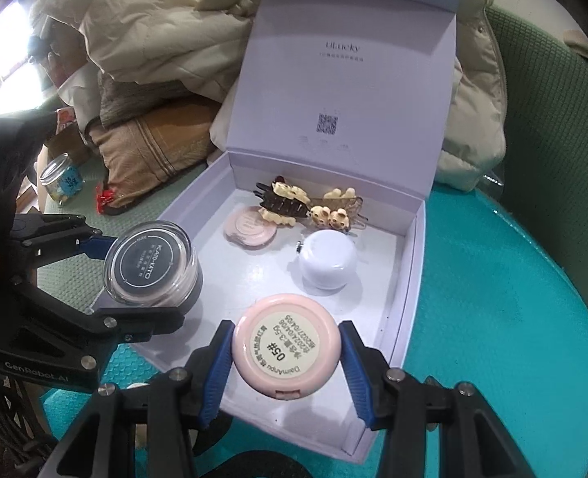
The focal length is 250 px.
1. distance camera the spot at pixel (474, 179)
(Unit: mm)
276 mm.
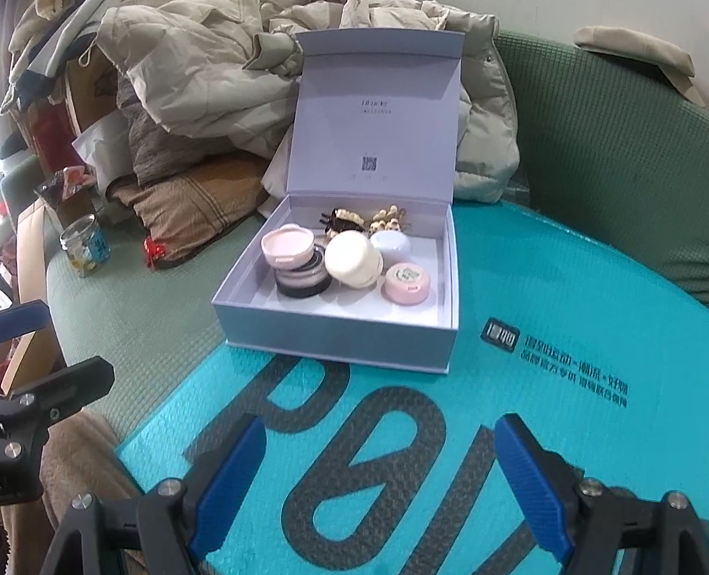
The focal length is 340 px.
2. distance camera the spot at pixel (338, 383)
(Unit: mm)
289 mm.
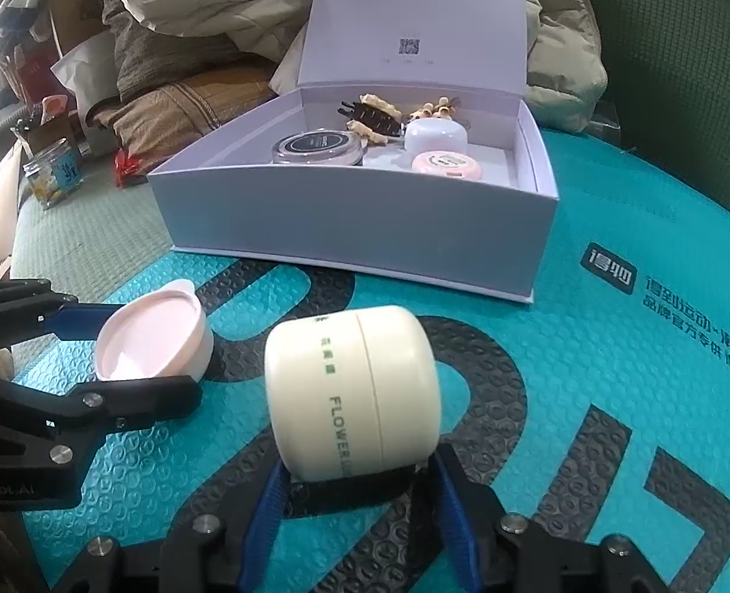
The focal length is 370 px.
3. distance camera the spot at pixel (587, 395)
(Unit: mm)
135 mm.
